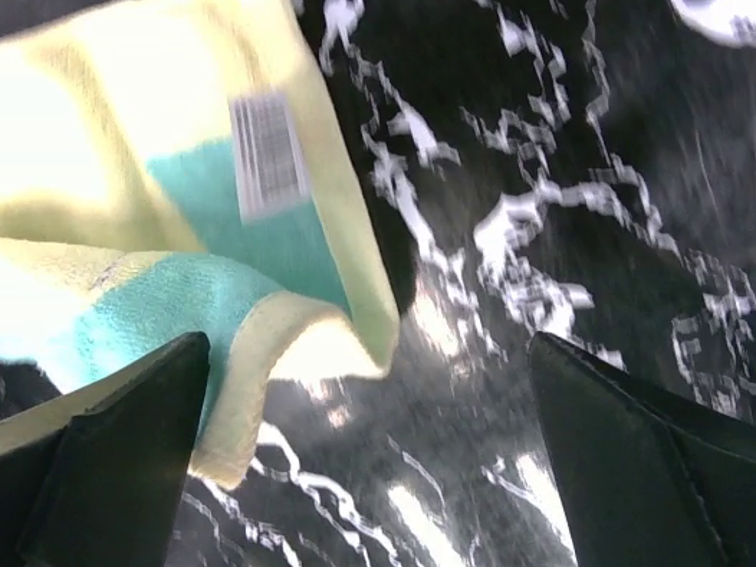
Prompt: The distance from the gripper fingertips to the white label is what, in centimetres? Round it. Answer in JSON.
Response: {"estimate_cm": 5}

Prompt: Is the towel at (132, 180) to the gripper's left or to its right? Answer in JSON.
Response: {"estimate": "left"}

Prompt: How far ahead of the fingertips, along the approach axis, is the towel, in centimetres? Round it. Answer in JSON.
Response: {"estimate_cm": 7}

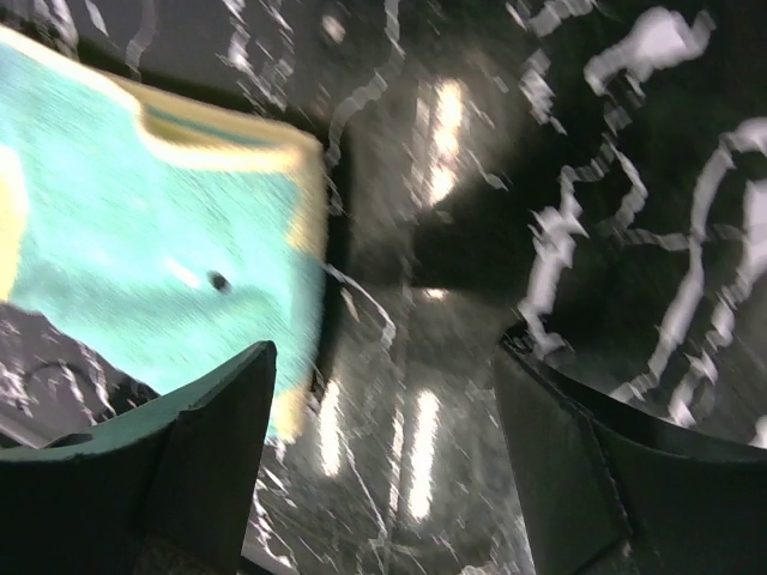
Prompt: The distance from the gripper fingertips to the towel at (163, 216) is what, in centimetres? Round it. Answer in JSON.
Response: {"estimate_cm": 10}

